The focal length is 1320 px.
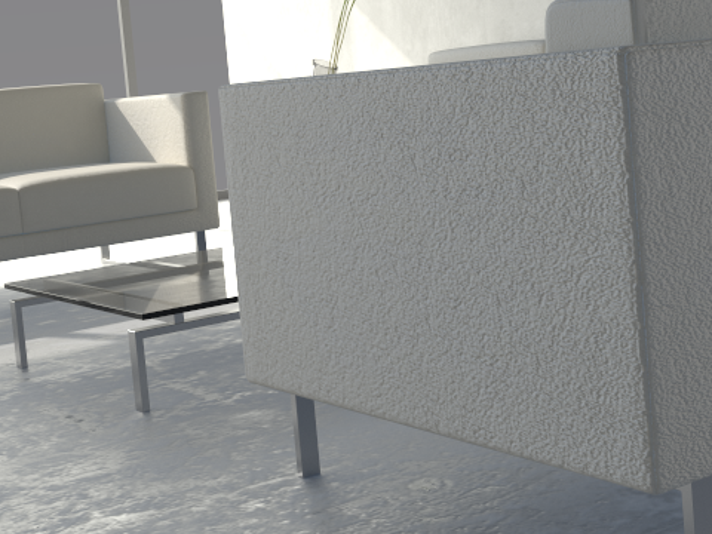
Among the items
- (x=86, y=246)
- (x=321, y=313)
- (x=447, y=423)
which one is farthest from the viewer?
(x=86, y=246)

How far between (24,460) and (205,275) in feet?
2.46

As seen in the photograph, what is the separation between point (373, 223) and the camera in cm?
162

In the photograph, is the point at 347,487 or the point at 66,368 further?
the point at 66,368

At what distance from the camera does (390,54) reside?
4.88m

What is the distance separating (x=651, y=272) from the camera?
127cm

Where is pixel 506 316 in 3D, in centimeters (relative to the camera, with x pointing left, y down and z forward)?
(-16, 5, 144)

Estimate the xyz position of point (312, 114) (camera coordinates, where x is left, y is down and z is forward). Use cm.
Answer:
(6, -20, 169)

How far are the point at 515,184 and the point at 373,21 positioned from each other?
144 inches

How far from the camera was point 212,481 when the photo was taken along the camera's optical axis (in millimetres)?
2014

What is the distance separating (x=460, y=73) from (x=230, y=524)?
2.40ft

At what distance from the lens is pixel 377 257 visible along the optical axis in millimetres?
1621

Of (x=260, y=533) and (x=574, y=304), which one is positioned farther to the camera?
(x=260, y=533)

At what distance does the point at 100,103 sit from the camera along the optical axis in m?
4.56

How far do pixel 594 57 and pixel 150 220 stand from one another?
291cm

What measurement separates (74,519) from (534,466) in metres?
0.67

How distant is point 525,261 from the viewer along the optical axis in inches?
55.0

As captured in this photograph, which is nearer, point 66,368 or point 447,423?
point 447,423

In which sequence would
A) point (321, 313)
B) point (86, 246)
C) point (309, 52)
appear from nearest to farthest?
point (321, 313)
point (86, 246)
point (309, 52)

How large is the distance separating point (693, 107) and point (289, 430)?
115cm

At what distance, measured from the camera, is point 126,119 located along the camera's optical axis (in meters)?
4.44

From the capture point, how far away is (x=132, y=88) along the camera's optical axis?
6727 millimetres

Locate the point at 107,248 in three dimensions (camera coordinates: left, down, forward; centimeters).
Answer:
(91, -7, 481)
